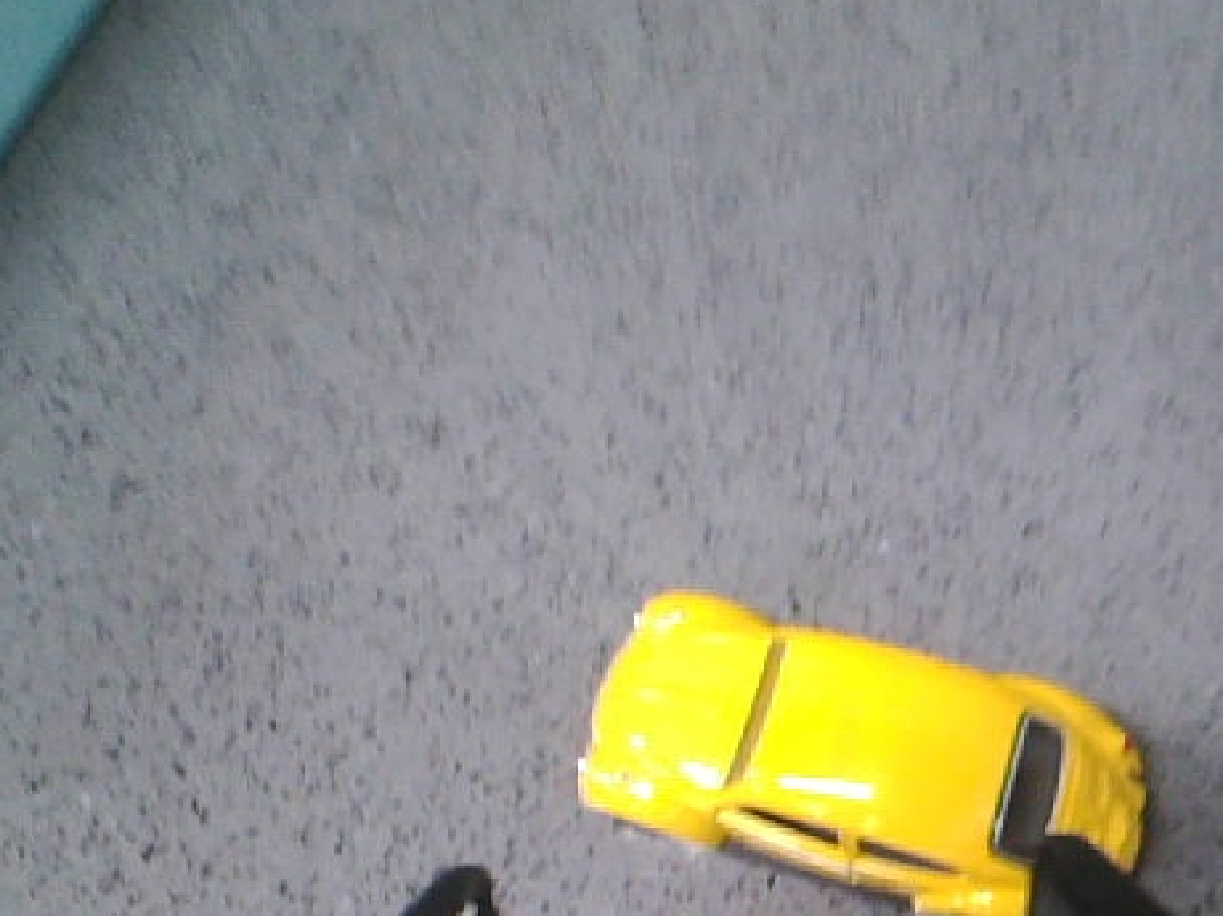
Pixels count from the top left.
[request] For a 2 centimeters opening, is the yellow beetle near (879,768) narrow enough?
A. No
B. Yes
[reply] A
